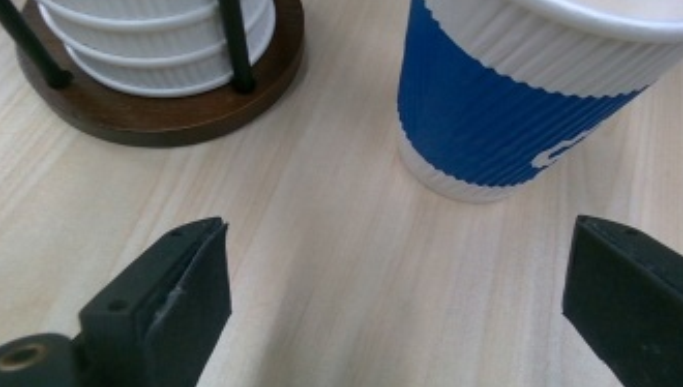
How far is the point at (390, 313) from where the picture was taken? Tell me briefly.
Roughly 143 mm from the viewpoint.
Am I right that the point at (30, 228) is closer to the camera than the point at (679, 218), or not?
yep
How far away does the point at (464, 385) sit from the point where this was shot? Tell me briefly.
Depth: 134 mm.
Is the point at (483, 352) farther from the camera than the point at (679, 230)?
nope
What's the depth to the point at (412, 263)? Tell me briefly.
I'd estimate 152 mm.
